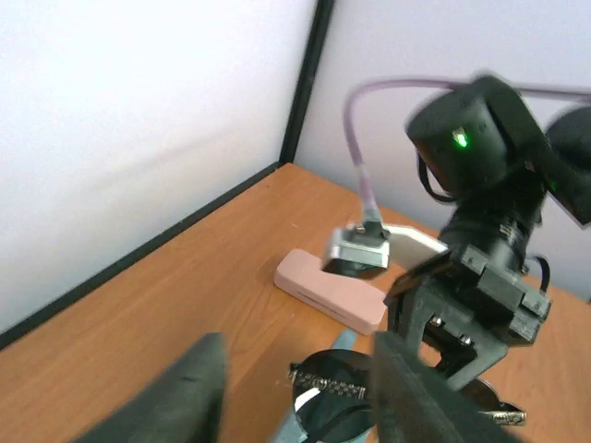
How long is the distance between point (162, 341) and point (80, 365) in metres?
0.086

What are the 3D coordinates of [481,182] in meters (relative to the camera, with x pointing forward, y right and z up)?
(0.249, 0.131, 0.028)

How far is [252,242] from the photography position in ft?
1.986

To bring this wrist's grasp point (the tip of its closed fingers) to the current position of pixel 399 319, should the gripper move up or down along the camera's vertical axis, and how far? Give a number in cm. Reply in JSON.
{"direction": "down", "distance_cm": 3.0}

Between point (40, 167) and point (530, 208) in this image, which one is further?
point (40, 167)

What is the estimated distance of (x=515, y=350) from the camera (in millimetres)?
547

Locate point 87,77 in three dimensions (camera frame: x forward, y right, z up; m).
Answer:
(0.362, -0.207, 0.146)

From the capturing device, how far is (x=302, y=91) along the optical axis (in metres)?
0.811

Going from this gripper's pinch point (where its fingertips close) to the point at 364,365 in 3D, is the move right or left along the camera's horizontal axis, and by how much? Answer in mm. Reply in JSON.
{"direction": "right", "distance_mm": 43}

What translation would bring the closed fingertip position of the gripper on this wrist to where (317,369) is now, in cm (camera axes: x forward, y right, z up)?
(12.0, 1.3, -5.3)

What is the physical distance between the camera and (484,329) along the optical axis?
217 millimetres

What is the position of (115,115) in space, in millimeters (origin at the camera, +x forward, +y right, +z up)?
(413, -203, 123)

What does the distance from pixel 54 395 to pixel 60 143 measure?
25.2 cm

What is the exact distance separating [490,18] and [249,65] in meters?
0.425

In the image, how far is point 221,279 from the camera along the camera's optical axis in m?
0.524

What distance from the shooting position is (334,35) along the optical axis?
29.56 inches

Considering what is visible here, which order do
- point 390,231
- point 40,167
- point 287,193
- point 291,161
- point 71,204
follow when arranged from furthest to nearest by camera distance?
1. point 291,161
2. point 287,193
3. point 71,204
4. point 40,167
5. point 390,231

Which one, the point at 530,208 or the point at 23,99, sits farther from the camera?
the point at 23,99

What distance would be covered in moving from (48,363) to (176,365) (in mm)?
397

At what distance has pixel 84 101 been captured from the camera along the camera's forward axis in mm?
370

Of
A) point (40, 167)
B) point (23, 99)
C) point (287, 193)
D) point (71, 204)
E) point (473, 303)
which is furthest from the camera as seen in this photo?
point (287, 193)

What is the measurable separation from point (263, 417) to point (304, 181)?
1.730ft

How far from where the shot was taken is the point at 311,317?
508mm

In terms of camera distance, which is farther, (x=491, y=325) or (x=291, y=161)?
(x=291, y=161)

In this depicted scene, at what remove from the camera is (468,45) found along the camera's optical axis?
64.9 centimetres

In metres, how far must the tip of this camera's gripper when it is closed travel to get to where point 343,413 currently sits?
0.139

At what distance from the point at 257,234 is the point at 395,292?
1.268 ft
